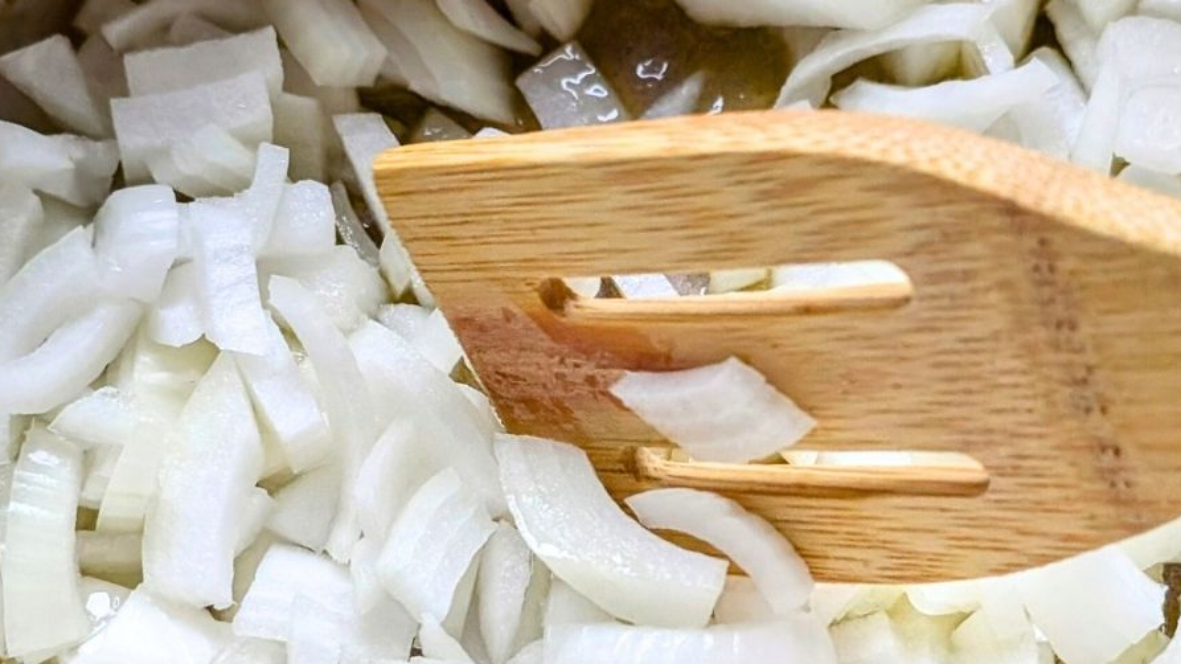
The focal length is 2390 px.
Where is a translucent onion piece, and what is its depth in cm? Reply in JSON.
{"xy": [702, 650], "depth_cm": 30.2}
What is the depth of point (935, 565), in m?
0.29
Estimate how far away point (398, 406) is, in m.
0.32
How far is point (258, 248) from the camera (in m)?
0.32
